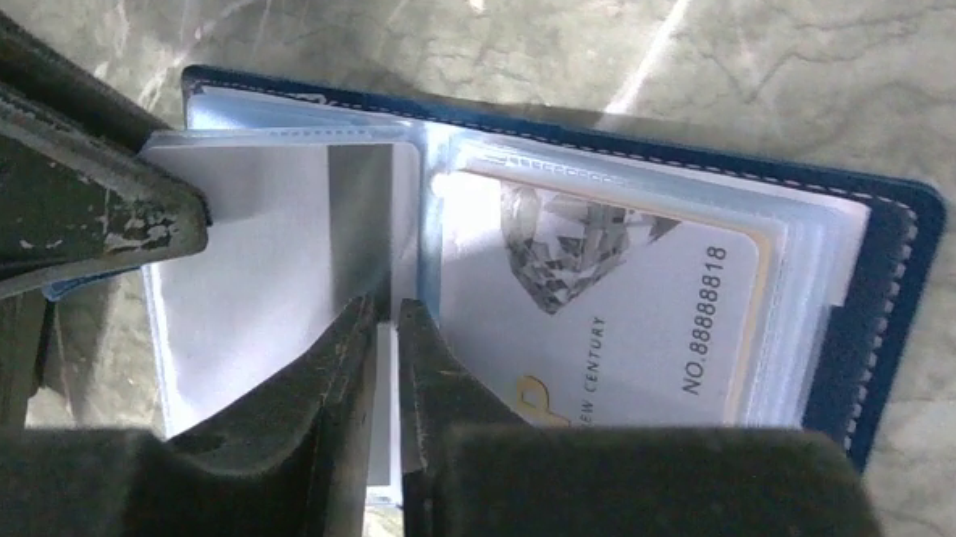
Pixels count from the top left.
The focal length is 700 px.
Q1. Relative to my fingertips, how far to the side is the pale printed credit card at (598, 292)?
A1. Right 1.4 inches

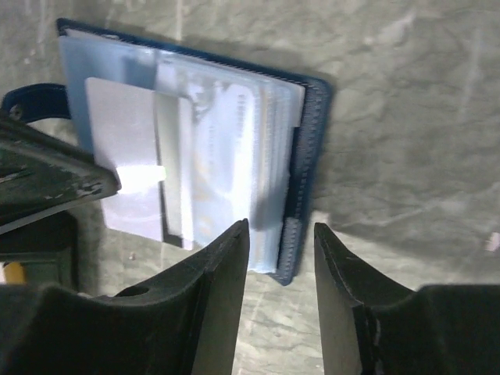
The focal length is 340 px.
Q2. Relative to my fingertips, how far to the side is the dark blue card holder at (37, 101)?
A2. Left 5.5 inches

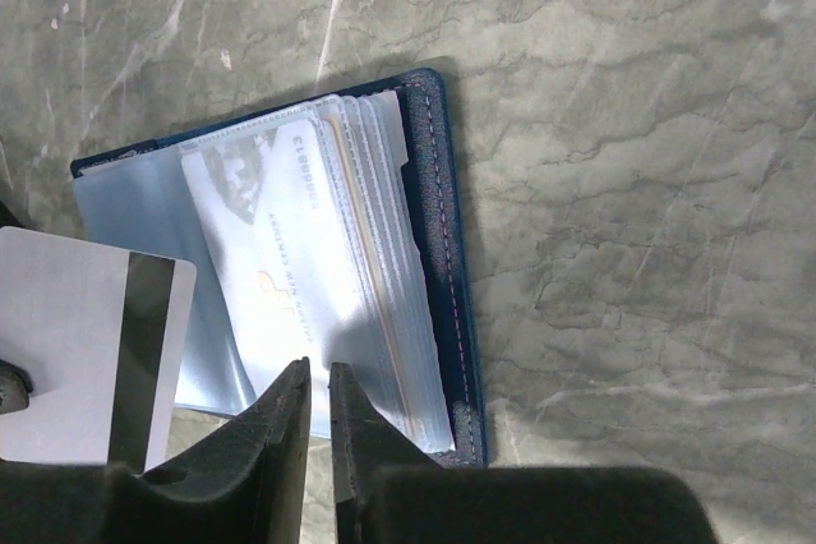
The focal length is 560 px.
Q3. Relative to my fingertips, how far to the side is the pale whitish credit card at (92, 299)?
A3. Left 2.7 inches

